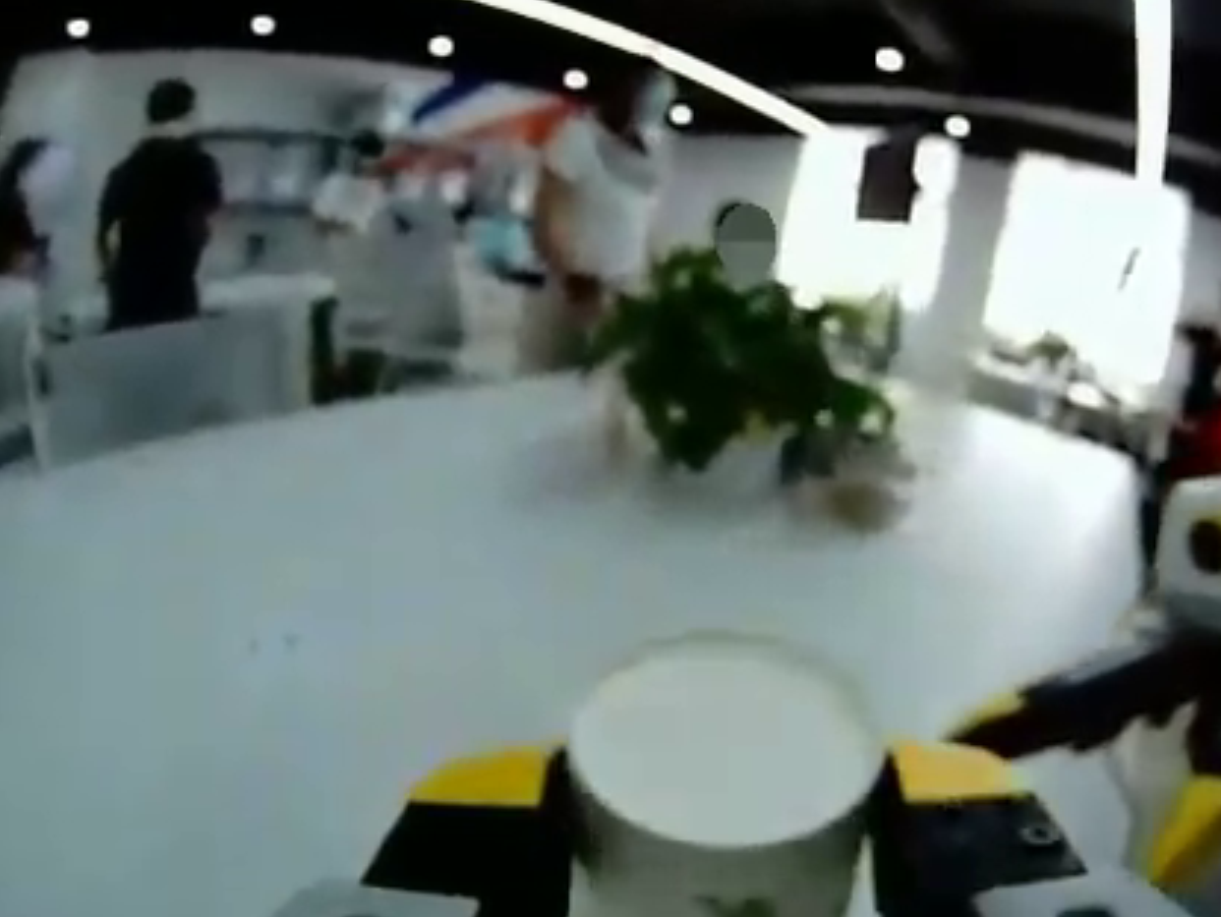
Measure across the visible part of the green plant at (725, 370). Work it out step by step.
Actual size ≈ 40.8 cm
Endpoints: (604, 323), (889, 435)
Size in the image = √((889 - 604)² + (435 - 323)²) = 306 px
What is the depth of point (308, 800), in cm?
29.6
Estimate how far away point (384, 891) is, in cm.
6.2
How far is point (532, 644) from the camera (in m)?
0.497
